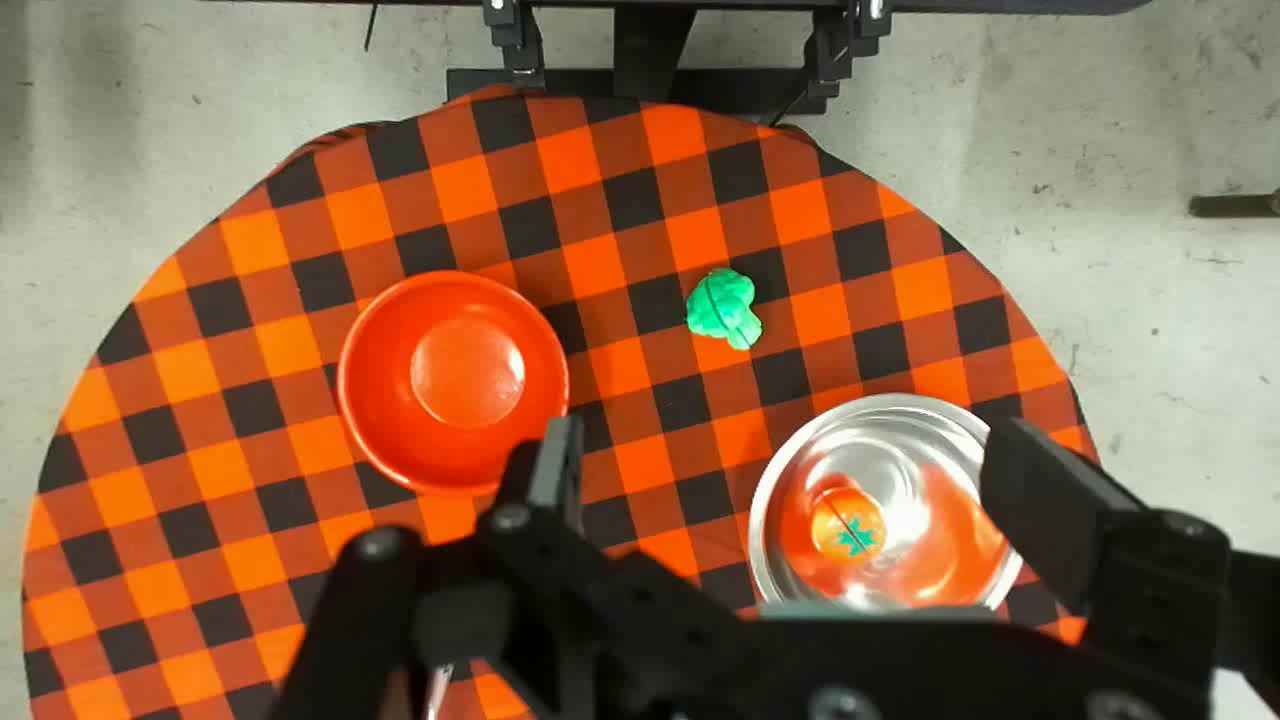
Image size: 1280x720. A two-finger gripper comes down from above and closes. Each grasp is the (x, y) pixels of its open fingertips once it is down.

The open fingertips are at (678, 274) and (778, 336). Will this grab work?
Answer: Yes

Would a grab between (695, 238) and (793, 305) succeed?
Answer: No

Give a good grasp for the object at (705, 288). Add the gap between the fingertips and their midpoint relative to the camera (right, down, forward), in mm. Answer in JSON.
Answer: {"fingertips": [[695, 348], [754, 267]], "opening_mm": 74, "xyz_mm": [61, -41, 551]}

